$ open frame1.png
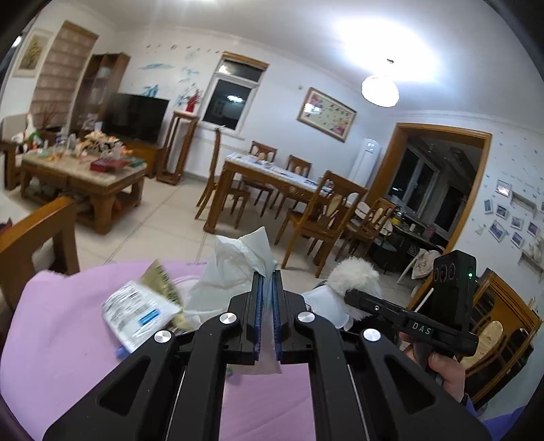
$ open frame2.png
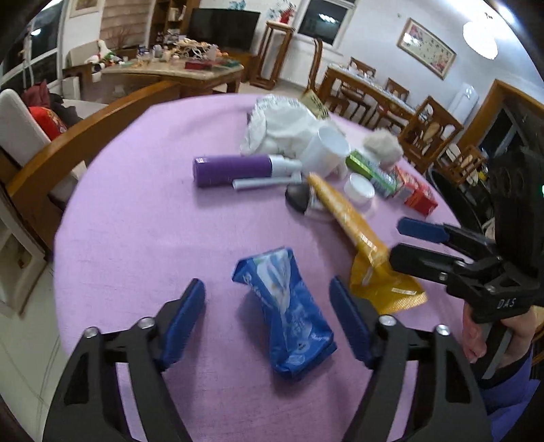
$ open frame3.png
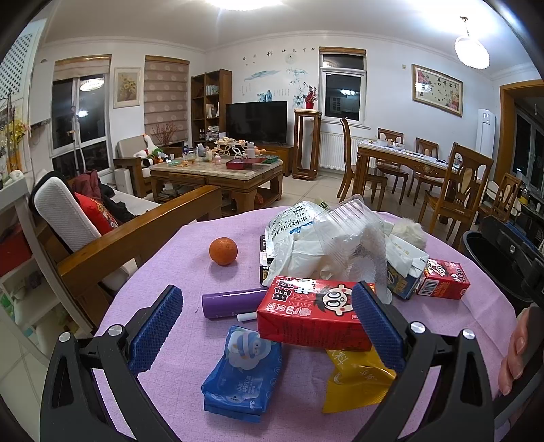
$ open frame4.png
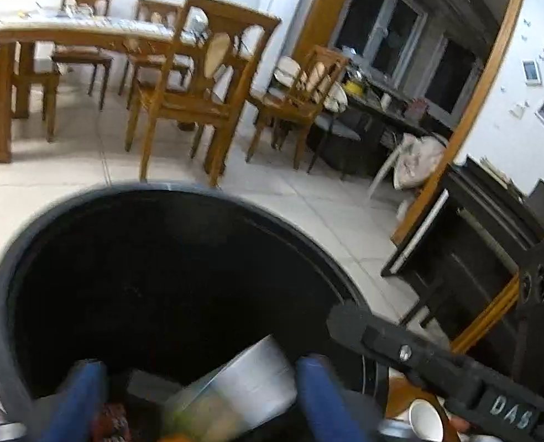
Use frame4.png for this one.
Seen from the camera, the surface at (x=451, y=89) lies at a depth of 14.5ft.
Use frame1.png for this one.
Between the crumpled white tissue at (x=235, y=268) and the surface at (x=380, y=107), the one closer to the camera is the crumpled white tissue at (x=235, y=268).
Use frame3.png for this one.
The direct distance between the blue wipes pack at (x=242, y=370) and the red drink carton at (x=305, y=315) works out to 0.3ft.
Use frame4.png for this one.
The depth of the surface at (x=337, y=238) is 7.3ft.
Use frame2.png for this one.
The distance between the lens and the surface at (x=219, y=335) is 0.4ft.
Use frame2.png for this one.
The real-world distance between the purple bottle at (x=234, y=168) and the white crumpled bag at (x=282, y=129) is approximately 0.3ft.
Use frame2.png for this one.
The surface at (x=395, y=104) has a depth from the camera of 4.7ft.
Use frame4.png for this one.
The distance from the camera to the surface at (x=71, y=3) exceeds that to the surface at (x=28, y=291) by 6.8ft.
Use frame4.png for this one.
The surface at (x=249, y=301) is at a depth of 1.1ft.
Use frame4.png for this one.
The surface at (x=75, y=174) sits 5.4ft from the camera.
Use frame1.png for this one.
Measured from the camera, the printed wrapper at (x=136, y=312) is 0.7ft away.
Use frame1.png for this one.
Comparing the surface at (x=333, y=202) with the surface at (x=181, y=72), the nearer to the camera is the surface at (x=333, y=202).
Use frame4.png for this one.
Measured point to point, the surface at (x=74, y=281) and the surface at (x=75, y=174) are 5.5ft apart.
